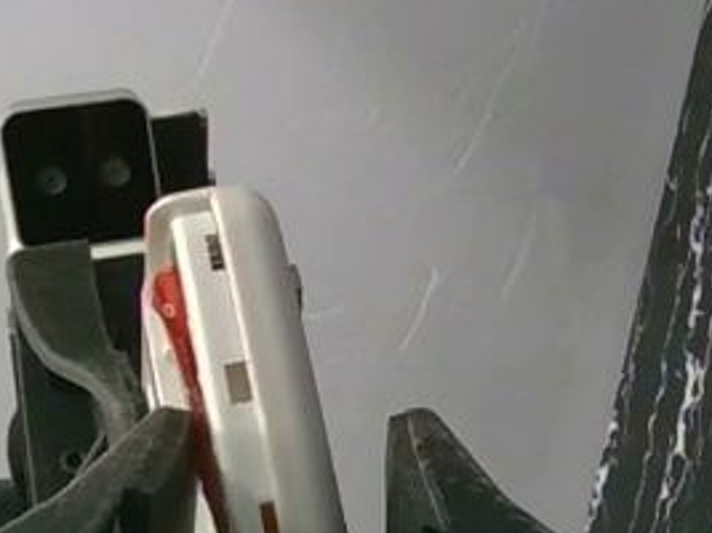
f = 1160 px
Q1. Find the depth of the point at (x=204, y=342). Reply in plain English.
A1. It's 13.4 centimeters away.

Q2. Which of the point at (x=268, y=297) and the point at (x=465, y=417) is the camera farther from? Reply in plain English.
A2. The point at (x=465, y=417) is more distant.

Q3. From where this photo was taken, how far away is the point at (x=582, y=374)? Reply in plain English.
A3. Somewhere near 81.1 centimeters.

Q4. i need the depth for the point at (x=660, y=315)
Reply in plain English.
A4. Somewhere near 76.7 centimeters.

